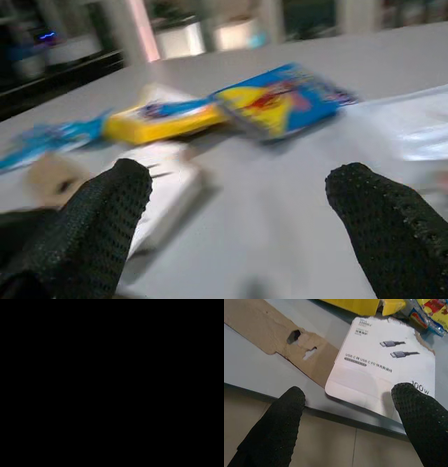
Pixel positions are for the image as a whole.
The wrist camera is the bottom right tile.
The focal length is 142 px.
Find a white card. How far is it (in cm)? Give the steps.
Location: (381, 369)
Edge pixels: (340, 349), (435, 384)
Size in the image = sqrt((435 - 340)**2 + (384 - 349)**2) = 101 px
Actual size ~ 10.1 cm
Distance = focal length * actual size / size in the image = 142 * 10.1 / 101 = 14.2 cm
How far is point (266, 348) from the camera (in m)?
0.139
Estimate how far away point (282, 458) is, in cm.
6.4
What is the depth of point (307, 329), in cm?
17.1
